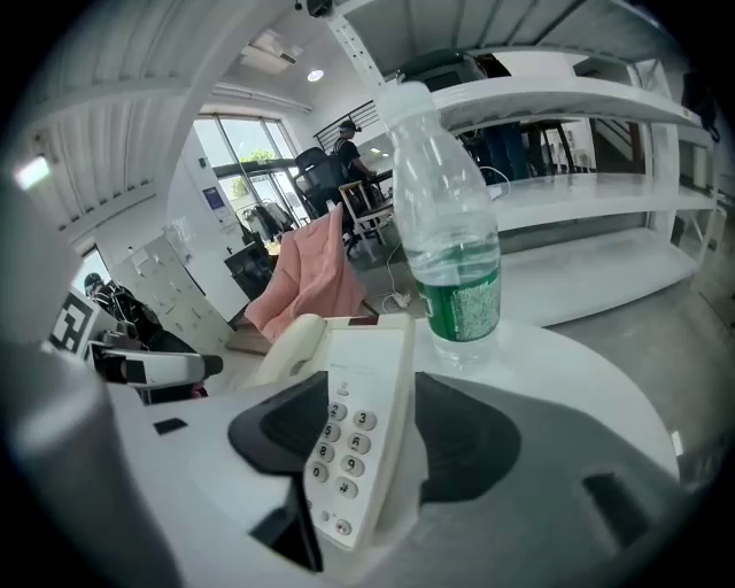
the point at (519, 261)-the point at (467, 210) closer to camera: The point at (467, 210).
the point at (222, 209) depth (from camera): 2.564 metres.
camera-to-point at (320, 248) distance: 1.121 metres.
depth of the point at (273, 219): 3.335 metres.
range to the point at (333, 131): 5.177 metres.
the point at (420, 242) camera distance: 0.099 metres.
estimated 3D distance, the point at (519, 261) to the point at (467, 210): 1.217 metres.
